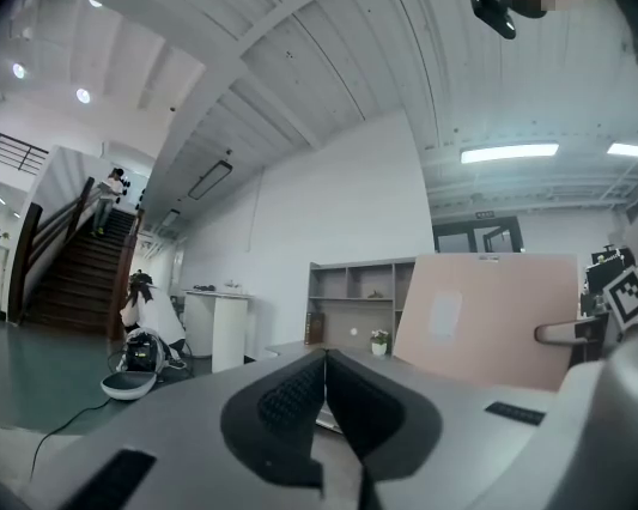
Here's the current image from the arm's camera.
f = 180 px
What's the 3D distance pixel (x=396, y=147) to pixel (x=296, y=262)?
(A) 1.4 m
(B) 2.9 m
(A) 1.4 m
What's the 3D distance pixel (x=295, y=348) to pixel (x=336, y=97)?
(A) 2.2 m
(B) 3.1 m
(A) 2.2 m
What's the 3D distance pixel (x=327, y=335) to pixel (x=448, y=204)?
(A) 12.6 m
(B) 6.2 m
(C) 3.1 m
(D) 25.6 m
(C) 3.1 m
